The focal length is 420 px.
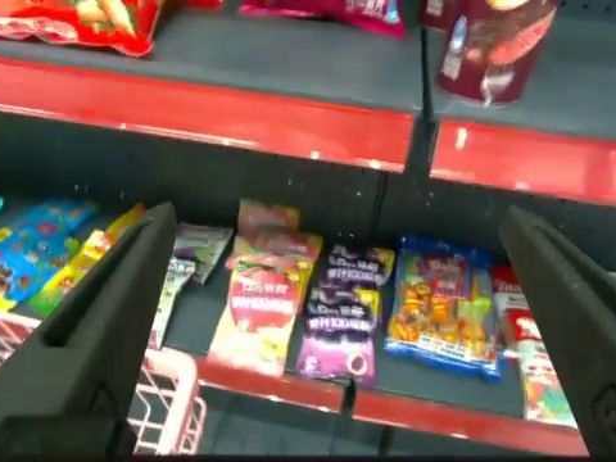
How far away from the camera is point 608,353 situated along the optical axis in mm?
81

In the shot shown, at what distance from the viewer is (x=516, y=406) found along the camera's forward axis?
56.5 centimetres

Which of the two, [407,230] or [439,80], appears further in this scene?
[407,230]

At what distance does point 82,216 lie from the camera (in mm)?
781

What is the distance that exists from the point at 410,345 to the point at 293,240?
275 millimetres

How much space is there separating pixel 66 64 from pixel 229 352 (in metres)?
0.413

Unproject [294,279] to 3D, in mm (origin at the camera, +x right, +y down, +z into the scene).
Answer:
(-20, 76, 652)

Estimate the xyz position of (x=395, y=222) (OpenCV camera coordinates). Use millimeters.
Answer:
(156, -14, 736)

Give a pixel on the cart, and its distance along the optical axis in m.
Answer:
(185,393), 0.342 m

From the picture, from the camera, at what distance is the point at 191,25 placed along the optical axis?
399 mm

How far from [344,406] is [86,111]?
48.3 centimetres

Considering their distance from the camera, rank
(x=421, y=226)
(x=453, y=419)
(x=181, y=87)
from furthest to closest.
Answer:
1. (x=421, y=226)
2. (x=453, y=419)
3. (x=181, y=87)

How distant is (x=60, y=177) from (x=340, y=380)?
2.174 feet

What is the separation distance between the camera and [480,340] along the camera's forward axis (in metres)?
0.597

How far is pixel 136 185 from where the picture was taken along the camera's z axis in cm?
79.5

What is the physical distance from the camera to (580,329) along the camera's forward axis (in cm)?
9.1

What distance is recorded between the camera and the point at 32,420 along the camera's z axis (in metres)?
0.062

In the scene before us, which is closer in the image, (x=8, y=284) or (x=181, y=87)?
(x=181, y=87)
